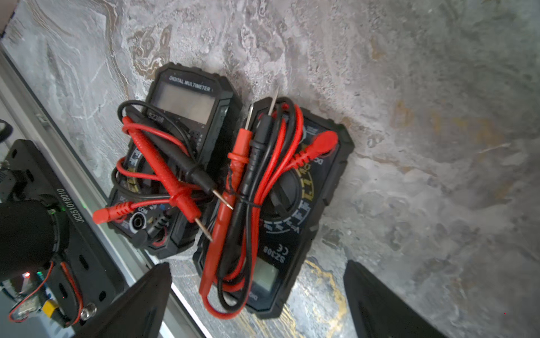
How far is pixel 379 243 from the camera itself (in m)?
0.121

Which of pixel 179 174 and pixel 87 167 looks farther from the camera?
pixel 87 167

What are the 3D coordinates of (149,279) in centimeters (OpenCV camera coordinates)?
(-4.3, 4.2, 7.5)

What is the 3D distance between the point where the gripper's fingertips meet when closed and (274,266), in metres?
0.016

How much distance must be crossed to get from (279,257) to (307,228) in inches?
0.92

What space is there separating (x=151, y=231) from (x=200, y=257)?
0.108ft

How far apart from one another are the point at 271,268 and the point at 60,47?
293 millimetres

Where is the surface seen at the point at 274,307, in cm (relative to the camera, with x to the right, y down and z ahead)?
(0.9, 7.6, 10.9)

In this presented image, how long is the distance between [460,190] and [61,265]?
12.40 inches

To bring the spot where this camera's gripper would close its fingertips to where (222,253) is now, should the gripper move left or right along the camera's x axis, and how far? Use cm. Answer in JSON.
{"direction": "left", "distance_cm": 2.0}

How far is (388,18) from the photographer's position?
0.121m

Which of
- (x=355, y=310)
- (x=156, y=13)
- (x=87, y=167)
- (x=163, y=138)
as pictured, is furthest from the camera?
(x=87, y=167)

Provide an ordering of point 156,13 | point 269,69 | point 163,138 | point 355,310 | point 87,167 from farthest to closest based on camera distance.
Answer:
point 87,167, point 156,13, point 269,69, point 163,138, point 355,310

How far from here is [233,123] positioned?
0.435ft

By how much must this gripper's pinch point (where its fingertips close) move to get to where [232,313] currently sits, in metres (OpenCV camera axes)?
(-0.015, 0.022, 0.005)

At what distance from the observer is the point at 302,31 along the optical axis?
135 millimetres

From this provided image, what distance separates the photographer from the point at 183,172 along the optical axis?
11.5cm

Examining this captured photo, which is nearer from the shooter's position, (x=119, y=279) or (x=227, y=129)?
(x=227, y=129)

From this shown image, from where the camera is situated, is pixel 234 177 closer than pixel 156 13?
Yes

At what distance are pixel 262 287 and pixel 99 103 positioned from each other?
215 millimetres

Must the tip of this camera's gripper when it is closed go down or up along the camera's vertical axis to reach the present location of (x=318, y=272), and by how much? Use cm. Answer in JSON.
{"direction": "down", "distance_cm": 1.8}

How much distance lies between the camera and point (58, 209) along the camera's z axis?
17.7 cm

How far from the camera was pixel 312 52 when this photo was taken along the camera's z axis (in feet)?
0.437

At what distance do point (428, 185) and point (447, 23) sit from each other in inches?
3.57

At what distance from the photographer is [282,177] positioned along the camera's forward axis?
110 millimetres

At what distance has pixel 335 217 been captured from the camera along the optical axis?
0.421ft

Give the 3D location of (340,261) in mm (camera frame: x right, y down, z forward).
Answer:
(55, 60, 127)
